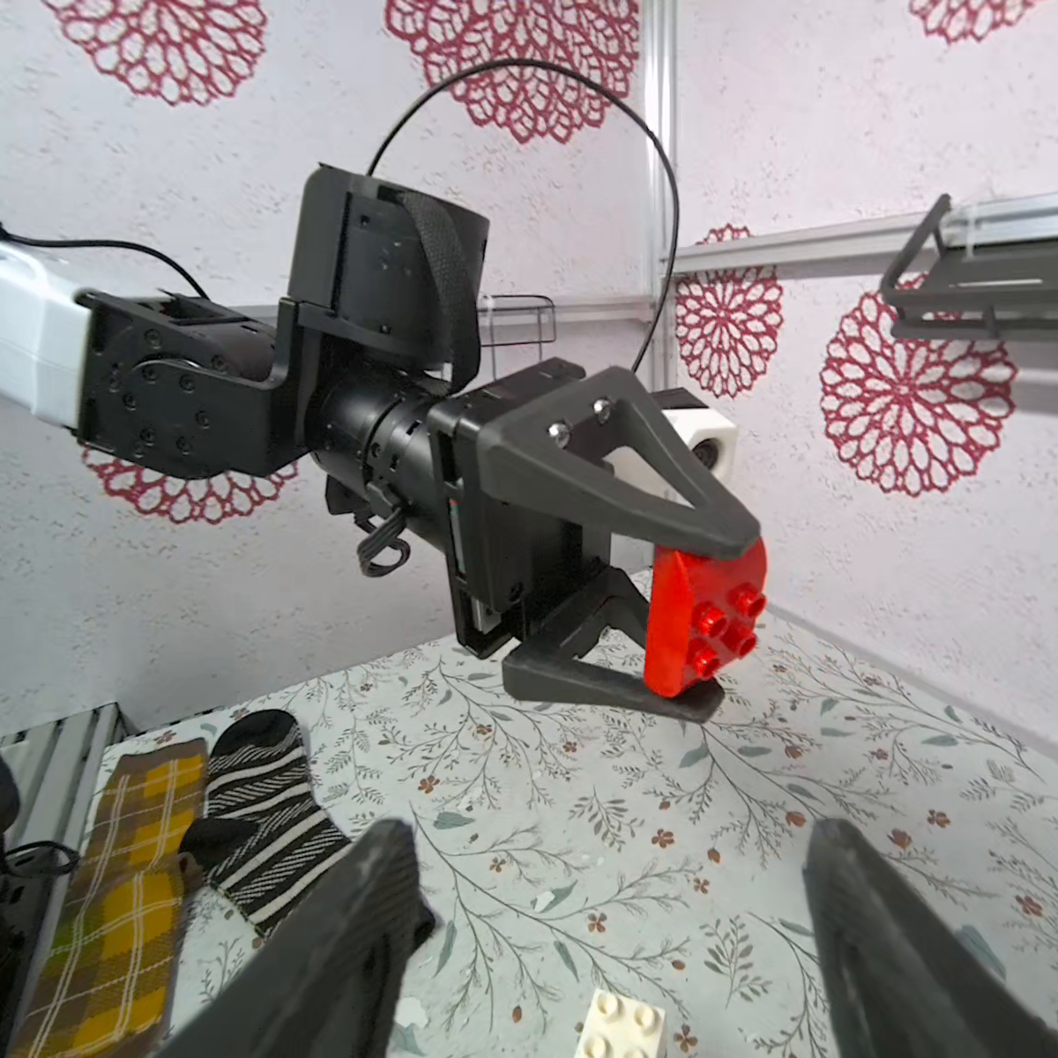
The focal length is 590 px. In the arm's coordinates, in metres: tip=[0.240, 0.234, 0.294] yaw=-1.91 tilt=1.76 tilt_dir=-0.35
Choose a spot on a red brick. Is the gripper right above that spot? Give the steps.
Red brick: at (704, 622)
Going straight down, the gripper lands: below the picture
Error right in the picture ~ 0.027 m
Error up in the picture ~ 0.089 m
Picture right, in the arm's axes = (cos(yaw), sin(yaw)) = (cos(-1.91), sin(-1.91)) = (-0.333, -0.943)
Picture up, in the arm's axes = (-sin(yaw), cos(yaw)) = (0.943, -0.333)
Move = error right * picture right + error up * picture up = 0.027 * (-0.333, -0.943) + 0.089 * (0.943, -0.333) = (0.075, -0.055) m
Goal = tip + move = (0.240, 0.234) + (0.075, -0.055) = (0.315, 0.179) m
Distance to move = sqrt(0.075**2 + (-0.055)**2) = 0.093 m
Lined up (within 0.02 m)? 0.093 >= 0.02, so no
